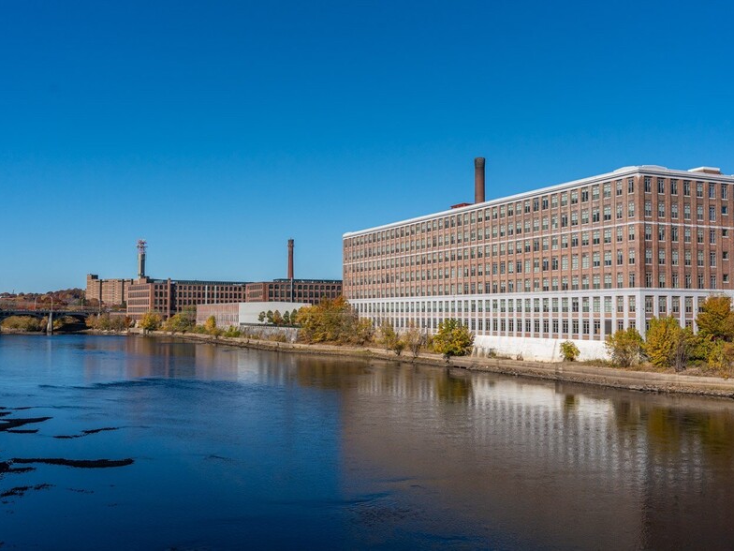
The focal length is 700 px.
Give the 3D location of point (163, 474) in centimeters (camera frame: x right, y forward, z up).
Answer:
(-1100, 3797, -1075)

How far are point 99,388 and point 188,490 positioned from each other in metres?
45.8

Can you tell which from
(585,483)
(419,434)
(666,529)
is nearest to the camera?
(666,529)

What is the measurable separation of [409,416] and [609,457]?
18728 millimetres

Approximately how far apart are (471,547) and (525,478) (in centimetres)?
1103

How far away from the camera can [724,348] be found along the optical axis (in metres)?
69.5

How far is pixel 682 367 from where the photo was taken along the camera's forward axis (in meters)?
73.1

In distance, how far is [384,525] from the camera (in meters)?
30.1

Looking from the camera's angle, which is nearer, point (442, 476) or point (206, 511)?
point (206, 511)

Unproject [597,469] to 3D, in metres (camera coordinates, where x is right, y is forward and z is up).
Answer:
(13.14, 40.10, -11.01)

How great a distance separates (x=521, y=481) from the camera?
37.2 m

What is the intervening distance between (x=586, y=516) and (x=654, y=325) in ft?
165

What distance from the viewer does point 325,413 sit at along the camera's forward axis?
58.9 meters

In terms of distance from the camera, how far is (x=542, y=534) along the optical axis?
1153 inches

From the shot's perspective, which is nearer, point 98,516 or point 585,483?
point 98,516

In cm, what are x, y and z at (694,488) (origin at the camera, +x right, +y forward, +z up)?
(1671, 3598, -1088)

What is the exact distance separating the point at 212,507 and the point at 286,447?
1247cm

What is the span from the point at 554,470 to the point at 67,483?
85.4 ft

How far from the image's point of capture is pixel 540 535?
29.2m

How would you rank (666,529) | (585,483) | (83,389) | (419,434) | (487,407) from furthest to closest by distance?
(83,389), (487,407), (419,434), (585,483), (666,529)

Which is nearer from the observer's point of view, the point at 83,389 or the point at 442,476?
the point at 442,476

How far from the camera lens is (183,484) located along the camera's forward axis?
36099 millimetres

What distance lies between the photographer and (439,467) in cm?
3985
